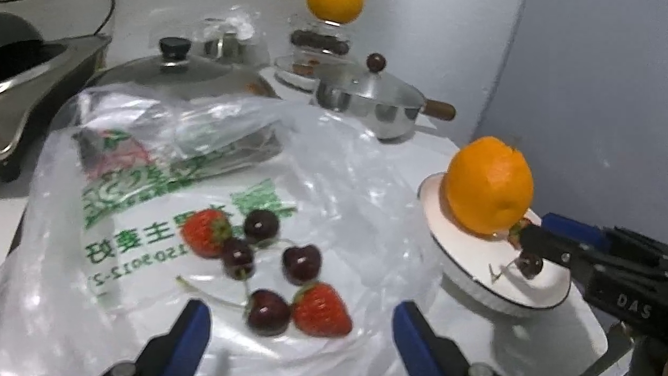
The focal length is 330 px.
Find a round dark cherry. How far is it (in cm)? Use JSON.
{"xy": [269, 313], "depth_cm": 18.6}
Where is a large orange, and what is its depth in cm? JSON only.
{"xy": [486, 188], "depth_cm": 25.6}
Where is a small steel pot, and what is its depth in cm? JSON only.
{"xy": [370, 93], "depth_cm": 40.5}
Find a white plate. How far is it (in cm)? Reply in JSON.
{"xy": [468, 253], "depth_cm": 27.8}
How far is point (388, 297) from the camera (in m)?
0.221
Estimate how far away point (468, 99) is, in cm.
79.0
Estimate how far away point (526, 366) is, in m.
0.201
